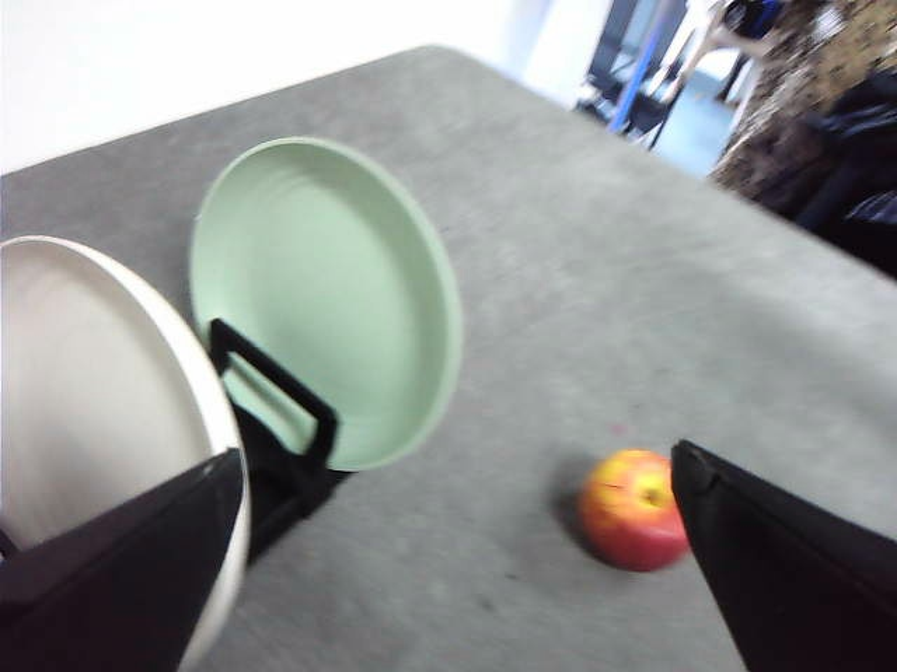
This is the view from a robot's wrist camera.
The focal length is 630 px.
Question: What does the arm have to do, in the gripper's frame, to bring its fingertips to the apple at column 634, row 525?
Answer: Right 105 mm, down 172 mm and forward 218 mm.

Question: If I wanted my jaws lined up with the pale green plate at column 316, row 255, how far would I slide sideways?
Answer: Left 90 mm.

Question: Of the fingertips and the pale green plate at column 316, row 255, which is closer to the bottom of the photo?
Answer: The fingertips.

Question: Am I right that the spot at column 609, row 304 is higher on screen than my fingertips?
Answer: Yes.

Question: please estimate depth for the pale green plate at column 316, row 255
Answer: 397 mm.

